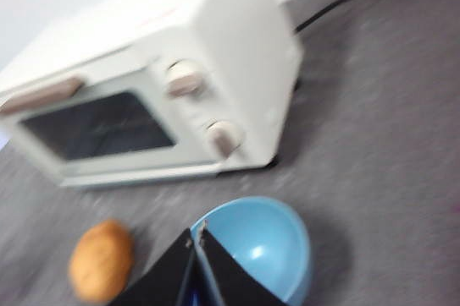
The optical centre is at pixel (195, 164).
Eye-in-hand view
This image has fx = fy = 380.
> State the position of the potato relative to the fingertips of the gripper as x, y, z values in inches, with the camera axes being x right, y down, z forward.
(-3.9, 3.0, 10.6)
